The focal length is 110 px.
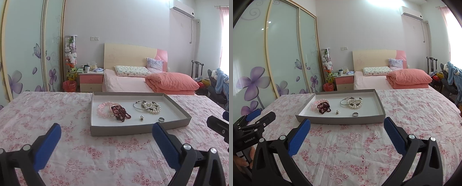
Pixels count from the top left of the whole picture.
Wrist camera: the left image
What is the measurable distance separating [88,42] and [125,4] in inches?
47.89

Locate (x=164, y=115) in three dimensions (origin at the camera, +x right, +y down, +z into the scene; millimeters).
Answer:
(188, 81, 376)

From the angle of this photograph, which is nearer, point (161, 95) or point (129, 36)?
point (161, 95)

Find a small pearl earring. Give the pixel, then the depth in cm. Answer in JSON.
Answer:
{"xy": [141, 118], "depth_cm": 34.3}

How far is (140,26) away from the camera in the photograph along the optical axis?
206.7 cm

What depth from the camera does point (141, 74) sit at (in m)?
1.931

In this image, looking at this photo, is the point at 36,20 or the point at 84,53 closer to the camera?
the point at 36,20

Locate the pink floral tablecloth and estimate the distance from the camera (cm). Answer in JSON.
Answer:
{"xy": [89, 156], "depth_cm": 20.5}

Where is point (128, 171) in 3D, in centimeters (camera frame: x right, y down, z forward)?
(3.1, 15.5, 17.7)

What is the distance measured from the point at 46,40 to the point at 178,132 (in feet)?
5.783

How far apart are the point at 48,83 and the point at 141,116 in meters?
1.587

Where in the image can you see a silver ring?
(161,119)

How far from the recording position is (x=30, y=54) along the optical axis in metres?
0.955

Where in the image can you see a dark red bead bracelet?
[121, 113]

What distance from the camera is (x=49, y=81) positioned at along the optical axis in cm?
150.5

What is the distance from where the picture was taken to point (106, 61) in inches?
86.33

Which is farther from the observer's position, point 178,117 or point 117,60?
point 117,60

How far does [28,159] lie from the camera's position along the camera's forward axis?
0.045m

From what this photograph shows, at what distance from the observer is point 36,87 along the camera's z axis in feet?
3.833

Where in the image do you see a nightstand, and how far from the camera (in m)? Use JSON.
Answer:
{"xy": [91, 81], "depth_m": 2.020}

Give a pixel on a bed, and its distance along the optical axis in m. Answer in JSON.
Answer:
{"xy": [143, 82], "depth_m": 1.727}

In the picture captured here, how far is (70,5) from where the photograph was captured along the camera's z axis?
65.12 inches

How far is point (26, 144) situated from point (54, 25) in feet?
6.426
